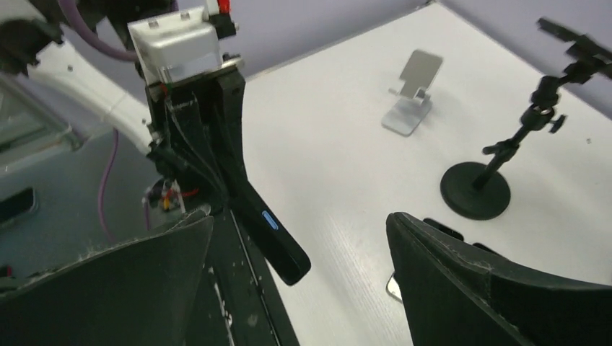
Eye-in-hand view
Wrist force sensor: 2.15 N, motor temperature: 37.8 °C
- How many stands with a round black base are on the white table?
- Just one
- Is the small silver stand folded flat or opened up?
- Opened up
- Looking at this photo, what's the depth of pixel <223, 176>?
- 0.29 m.
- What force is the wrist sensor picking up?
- The wrist force sensor reads 2.15 N.
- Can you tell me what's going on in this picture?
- A robot's dark gripper fingers are over a white table with a few stands on it, while another robot arm with a black gripper reaches in from the left.
